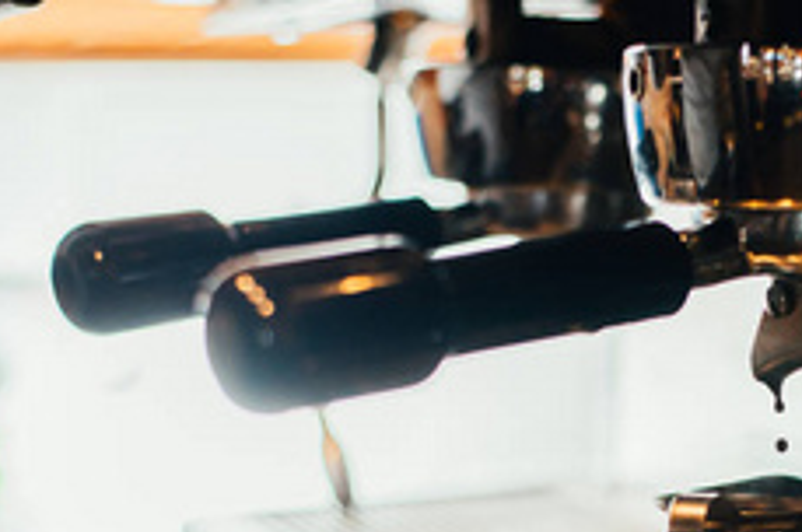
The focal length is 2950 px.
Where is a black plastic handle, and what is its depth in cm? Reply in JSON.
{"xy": [429, 309], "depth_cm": 71.9}
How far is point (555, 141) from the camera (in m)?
1.016
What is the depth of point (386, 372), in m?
0.715
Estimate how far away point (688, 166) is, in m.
0.785
